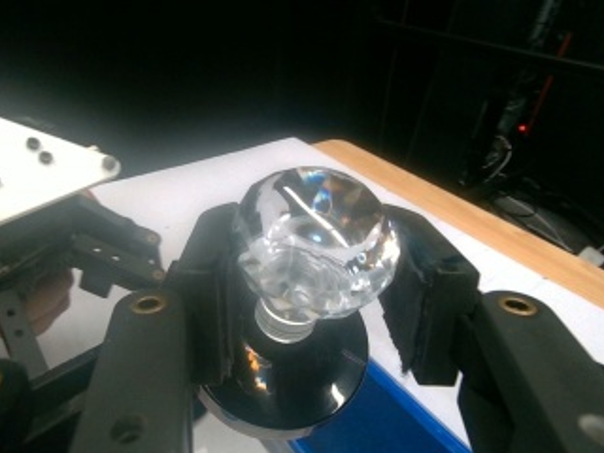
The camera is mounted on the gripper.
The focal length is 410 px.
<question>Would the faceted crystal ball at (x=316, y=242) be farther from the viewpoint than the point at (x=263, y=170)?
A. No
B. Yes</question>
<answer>A.</answer>
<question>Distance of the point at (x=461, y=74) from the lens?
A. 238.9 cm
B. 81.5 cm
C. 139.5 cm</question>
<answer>C.</answer>
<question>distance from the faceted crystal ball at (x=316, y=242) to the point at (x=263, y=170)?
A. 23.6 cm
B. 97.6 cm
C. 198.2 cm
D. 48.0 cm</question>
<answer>D.</answer>
